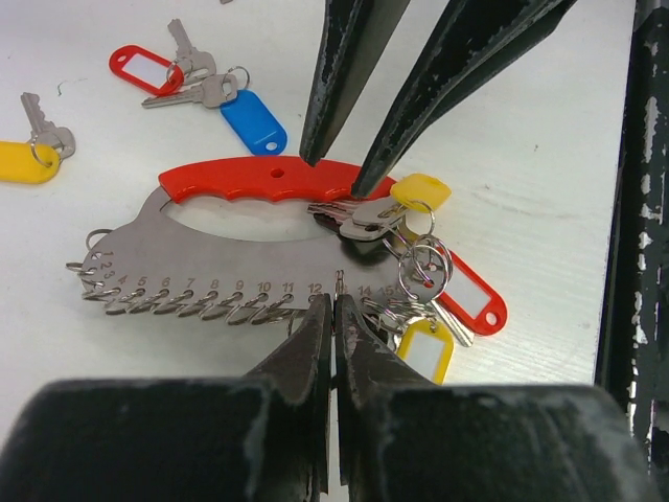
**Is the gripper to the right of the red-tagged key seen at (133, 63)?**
yes

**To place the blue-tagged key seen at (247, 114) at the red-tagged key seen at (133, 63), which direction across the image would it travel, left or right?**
left

